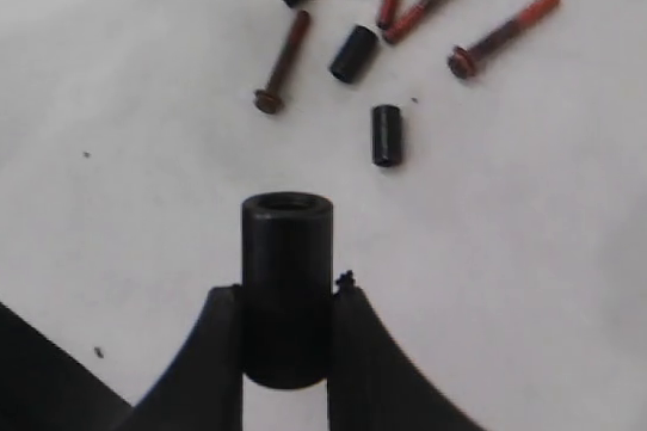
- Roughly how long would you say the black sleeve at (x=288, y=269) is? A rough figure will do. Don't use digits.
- Four centimetres.
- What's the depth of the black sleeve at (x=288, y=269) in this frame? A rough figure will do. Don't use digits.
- Eleven centimetres.
